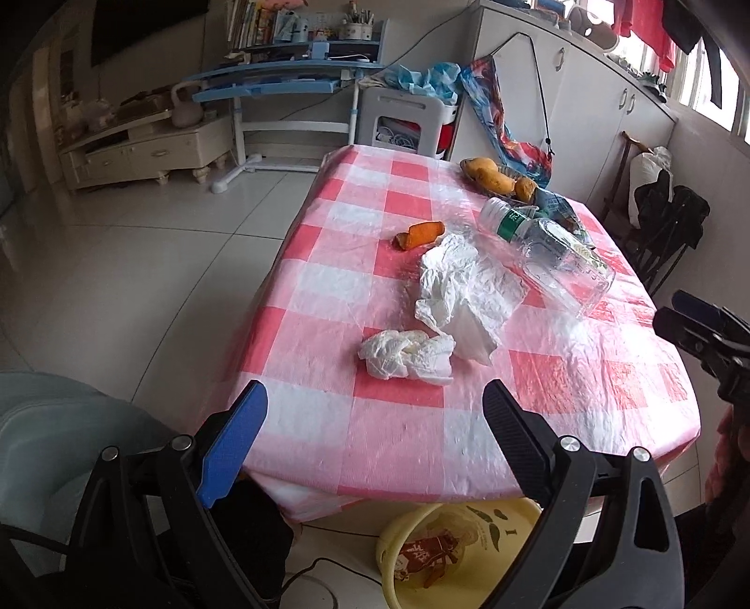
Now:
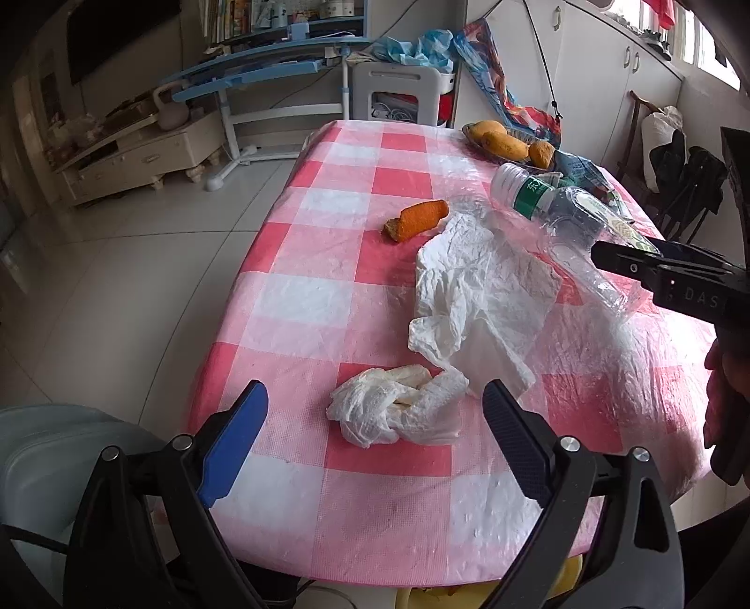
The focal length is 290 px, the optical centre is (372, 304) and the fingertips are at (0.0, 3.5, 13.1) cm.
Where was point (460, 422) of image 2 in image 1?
[449, 370]
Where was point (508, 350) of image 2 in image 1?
[485, 326]
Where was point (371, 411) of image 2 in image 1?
[392, 351]
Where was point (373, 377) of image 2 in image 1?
[390, 334]
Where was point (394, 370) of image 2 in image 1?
[403, 332]
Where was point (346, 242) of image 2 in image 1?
[365, 246]
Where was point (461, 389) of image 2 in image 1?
[451, 345]
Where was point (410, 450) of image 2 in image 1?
[415, 385]
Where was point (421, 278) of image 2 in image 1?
[424, 274]
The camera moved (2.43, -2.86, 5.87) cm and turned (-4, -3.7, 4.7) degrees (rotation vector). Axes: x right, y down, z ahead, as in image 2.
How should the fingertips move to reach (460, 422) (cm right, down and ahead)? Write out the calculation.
Same point in image 1: (449, 370)
Lens distortion: too large to triangulate
Estimated depth ~ 11.5 cm
Right of the camera ~ 3.8 cm
Down from the camera ~ 5.2 cm
Offset = (right, down, depth) - fingertips = (3.8, 5.2, 11.5) - (0.0, 3.5, 13.1) = (3.8, 1.7, -1.6) cm
Is that point where the fingertips would close? maybe
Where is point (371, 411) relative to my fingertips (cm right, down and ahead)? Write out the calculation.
Same point in image 1: (392, 351)
Lens distortion: small
Without the rotation = (392, 351) rotated by (4, 3.7, -4.7) degrees = (414, 328)
Shift in y = 328 - 411 = -83 px
Pixels from centre = 328 - 304 = 24 px
Depth = (focal length * move down - pixels from centre * move ahead) / shift = (290 * (-2.86) - 24 * 5.87) / (-83) = (-829.4 - 140.88) / (-83) = -970.28 / (-83) = 11.7 cm
Right of the camera ~ 0.0 cm
Down from the camera ~ 4.5 cm
Offset = (right, down, depth) - fingertips = (0.0, 4.5, 11.7) - (0.0, 3.5, 13.1) = (0.0, 1.0, -1.4) cm
Is that point where the fingertips would close? yes
